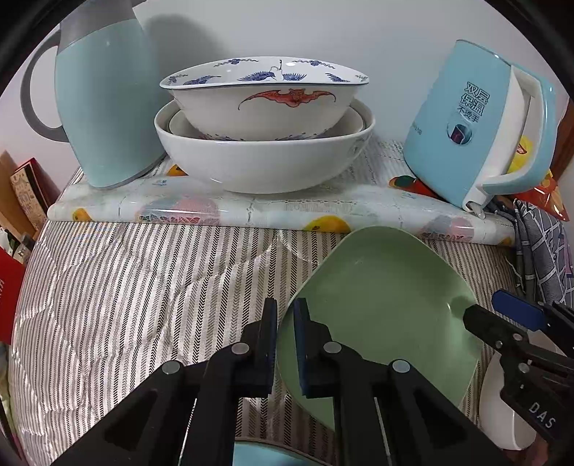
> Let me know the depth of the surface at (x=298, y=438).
Estimated at 9.5 cm.
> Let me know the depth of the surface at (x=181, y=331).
Estimated at 13.0 cm.
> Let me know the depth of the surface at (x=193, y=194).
Estimated at 17.4 cm.
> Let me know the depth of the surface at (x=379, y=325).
Estimated at 13.3 cm.
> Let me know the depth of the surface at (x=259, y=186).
Estimated at 15.4 cm.
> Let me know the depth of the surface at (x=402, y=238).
Estimated at 14.7 cm.
